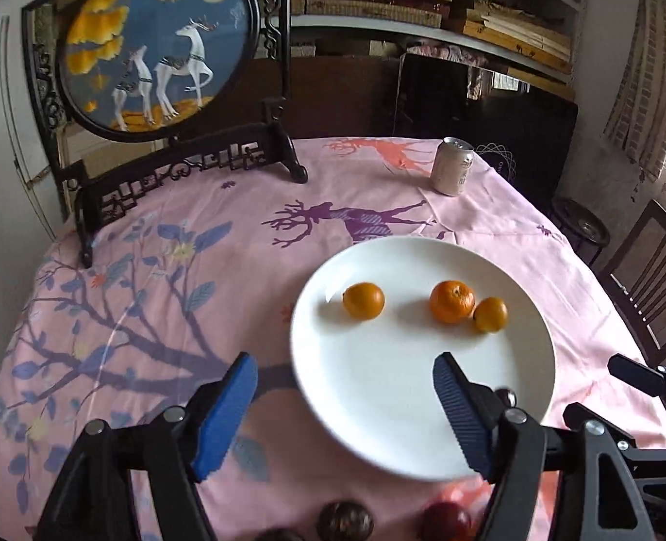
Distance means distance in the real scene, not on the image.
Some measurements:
**Can you measure the spot at (438,54) to the spot at (366,83)? A rough figure will do.**
0.36 meters

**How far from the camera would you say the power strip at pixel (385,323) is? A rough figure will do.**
I can't spot any power strip.

**checking depth order, the spot at (431,343) or the spot at (509,74) nearer the camera?**
The spot at (431,343)

**Now find how far the spot at (383,211) is from the round white ceramic plate at pixel (392,431). A rough figure will do.**
0.30 meters

